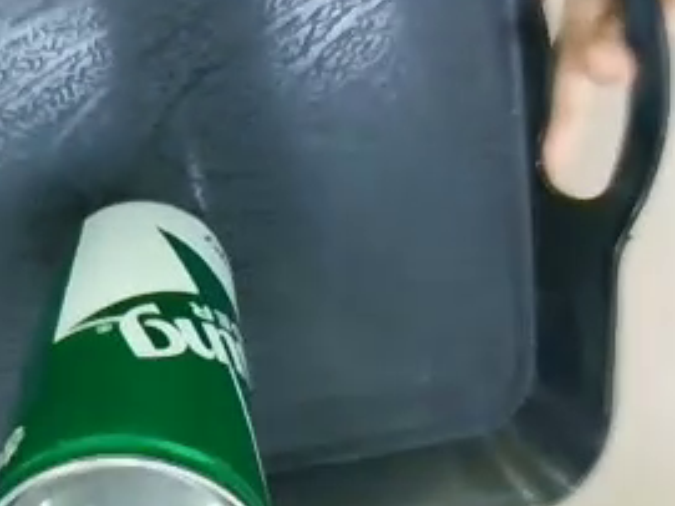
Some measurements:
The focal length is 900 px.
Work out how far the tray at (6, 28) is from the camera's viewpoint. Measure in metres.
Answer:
Close to 0.314m.
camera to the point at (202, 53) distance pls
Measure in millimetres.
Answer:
About 333mm from the camera.
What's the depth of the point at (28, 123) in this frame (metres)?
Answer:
Estimated at 0.328m.
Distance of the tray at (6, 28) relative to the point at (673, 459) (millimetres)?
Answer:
Close to 455mm.
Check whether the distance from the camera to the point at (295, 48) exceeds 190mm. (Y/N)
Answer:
Y
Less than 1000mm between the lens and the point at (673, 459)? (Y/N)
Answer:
Y
